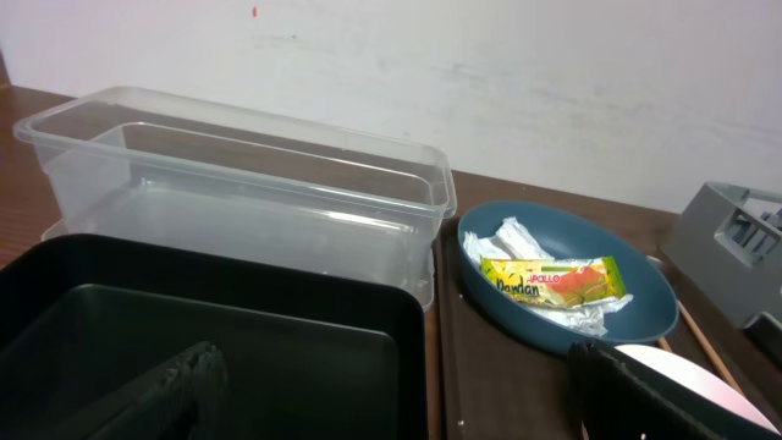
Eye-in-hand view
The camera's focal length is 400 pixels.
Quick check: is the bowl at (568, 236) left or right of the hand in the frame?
Right
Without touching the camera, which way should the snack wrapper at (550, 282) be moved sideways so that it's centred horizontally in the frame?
Left
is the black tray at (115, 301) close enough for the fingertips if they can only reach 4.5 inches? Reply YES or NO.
NO
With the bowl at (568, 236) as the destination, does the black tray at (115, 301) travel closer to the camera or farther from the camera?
Farther
